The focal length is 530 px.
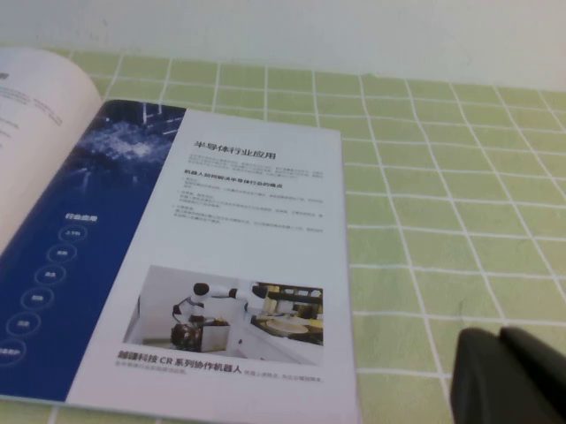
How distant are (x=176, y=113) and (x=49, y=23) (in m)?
0.18

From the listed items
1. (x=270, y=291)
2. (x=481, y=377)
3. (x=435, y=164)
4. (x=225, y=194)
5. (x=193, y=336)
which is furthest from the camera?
(x=435, y=164)

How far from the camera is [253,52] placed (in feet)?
1.81

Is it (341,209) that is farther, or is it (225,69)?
(225,69)

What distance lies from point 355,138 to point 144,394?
296mm

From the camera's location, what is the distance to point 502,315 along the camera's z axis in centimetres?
33.2

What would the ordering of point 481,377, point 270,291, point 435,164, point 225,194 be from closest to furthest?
point 481,377 → point 270,291 → point 225,194 → point 435,164

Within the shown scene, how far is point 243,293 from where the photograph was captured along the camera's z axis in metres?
0.32

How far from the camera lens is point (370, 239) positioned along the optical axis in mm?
372

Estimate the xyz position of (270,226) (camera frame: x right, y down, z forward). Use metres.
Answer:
(-0.008, 0.002, 0.368)

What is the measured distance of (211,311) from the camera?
305 millimetres

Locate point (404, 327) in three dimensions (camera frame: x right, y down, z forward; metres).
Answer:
(0.072, 0.061, 0.316)

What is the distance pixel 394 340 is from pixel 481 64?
14.96 inches

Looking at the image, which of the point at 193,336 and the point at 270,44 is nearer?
the point at 193,336

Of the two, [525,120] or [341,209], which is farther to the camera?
[525,120]

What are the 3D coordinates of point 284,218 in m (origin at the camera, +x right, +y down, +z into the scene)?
(0.002, -0.003, 0.376)

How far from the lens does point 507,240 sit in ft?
1.27

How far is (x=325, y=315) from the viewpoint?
0.31m

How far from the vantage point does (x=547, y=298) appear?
1.141 feet

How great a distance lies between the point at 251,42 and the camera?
54.6 centimetres

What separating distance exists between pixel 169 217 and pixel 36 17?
304mm

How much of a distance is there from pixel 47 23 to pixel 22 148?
213 mm

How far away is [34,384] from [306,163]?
25.5 cm
